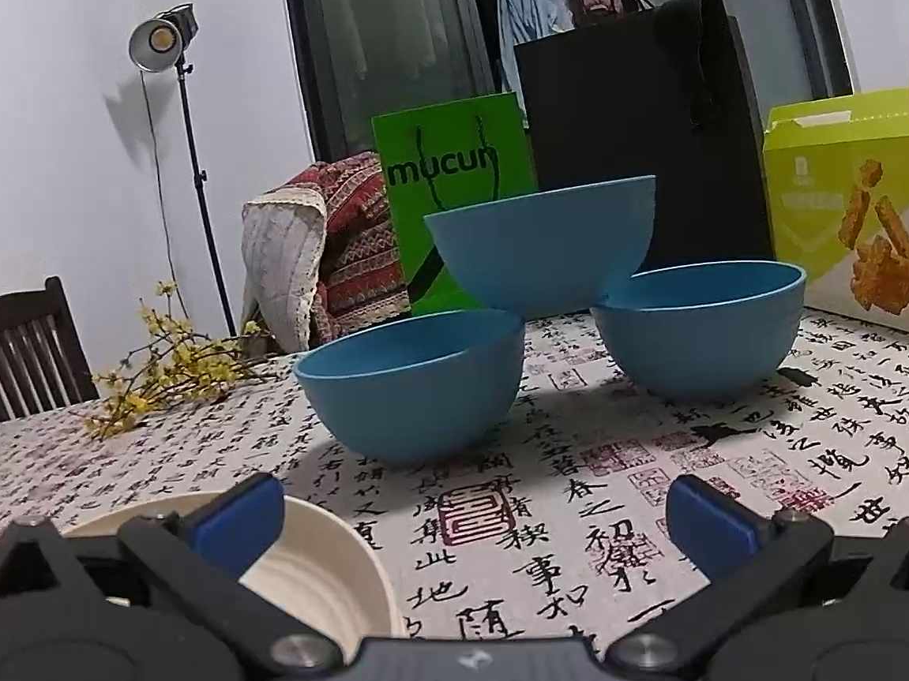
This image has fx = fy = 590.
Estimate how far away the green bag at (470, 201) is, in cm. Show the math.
Actual size: about 17.4 cm
Edge pixels: (391, 218), (536, 188)
Size in pixels = sqrt((536 - 391)^2 + (218 - 188)^2) = 148 px
Distance = focal length * actual size / size in pixels = 590 * 17.4 / 148 = 69.4 cm
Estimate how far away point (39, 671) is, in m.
0.040
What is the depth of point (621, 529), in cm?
24.9
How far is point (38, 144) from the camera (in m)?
1.183
